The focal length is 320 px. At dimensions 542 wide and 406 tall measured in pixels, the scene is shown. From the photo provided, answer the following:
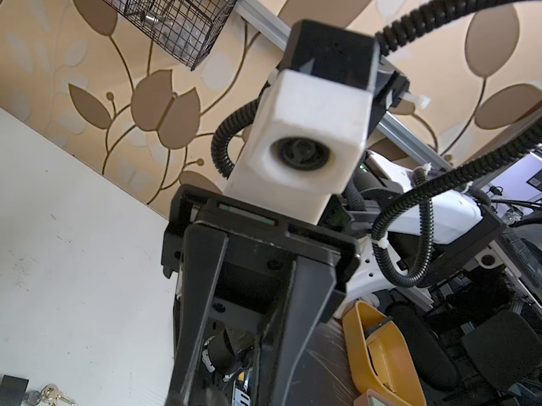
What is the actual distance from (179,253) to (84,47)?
61.4 centimetres

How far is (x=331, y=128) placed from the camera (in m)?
0.10

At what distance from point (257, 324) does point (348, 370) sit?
0.68m

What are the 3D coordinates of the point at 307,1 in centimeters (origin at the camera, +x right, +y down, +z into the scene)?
(5.1, -30.8, 57.8)

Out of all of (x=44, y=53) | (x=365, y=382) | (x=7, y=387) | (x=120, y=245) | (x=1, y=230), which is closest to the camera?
(x=7, y=387)

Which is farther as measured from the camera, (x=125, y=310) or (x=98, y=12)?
(x=98, y=12)

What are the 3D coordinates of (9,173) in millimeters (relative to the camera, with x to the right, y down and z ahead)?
(-458, -52, 486)

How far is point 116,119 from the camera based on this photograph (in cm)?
66.2

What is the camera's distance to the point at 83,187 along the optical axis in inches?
22.96

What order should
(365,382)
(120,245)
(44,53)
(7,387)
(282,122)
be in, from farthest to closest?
(365,382) → (44,53) → (120,245) → (7,387) → (282,122)

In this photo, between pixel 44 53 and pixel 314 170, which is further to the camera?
pixel 44 53

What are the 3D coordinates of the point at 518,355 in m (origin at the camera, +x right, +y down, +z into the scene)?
(1.458, 0.883, 2.300)

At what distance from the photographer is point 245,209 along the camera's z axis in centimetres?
16.8

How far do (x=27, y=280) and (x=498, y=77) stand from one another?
0.81 meters

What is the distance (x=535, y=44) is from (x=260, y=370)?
0.69 m

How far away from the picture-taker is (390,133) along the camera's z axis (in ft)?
2.17

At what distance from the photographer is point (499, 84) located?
2.143ft

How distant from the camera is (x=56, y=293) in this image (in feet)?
1.35

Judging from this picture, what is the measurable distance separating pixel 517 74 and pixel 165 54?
0.60 metres

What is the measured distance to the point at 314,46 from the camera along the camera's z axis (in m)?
0.12

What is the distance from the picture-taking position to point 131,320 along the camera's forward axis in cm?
47.2

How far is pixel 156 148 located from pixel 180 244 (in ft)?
1.90

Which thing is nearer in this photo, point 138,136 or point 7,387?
point 7,387
